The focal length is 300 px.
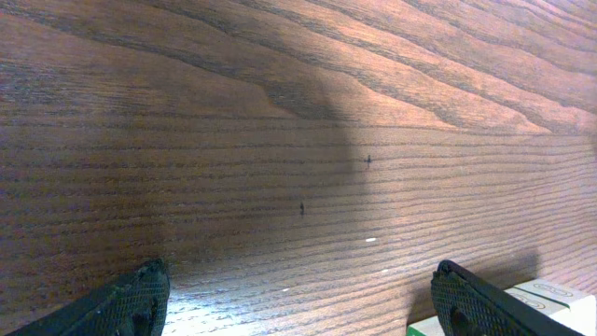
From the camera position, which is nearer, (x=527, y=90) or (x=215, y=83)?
(x=215, y=83)

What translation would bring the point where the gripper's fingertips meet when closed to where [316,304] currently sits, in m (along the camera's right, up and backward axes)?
(0.007, -0.022, -0.029)

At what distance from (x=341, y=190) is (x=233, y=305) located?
0.201 ft

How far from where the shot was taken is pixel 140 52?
94 millimetres

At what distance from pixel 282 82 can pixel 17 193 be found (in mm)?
87

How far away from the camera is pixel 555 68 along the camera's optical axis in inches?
8.36

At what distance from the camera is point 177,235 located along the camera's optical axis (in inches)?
3.92

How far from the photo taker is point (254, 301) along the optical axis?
0.112 metres

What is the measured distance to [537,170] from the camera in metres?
0.204

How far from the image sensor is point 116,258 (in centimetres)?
9.2

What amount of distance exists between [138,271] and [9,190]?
4.0cm

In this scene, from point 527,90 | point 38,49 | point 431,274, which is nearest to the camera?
point 38,49

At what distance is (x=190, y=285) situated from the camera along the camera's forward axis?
10.2cm

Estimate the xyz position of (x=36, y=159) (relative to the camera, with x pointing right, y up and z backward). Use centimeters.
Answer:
(-7.3, 0.3, -8.3)

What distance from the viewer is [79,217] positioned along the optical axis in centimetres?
8.7

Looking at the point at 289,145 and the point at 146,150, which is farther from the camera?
the point at 289,145

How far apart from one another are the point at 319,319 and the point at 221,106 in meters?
0.094

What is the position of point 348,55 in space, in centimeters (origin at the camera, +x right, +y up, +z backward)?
(2.0, 4.9, -13.0)

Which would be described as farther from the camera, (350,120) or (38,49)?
(350,120)

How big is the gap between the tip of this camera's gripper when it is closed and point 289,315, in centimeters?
3.4

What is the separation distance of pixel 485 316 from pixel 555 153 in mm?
205

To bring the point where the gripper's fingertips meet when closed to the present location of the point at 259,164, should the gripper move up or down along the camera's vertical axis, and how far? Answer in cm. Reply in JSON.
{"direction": "up", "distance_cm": 3.5}

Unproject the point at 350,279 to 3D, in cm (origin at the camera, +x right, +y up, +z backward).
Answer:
(2.1, -4.8, -13.2)

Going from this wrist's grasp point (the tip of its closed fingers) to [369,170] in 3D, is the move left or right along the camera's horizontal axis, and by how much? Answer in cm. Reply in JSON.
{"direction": "right", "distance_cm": 3.2}

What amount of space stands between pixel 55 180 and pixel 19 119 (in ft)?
0.060

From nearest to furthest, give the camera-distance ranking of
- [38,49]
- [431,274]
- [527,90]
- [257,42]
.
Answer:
[38,49], [257,42], [431,274], [527,90]

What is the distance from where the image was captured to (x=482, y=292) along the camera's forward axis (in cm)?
7.2
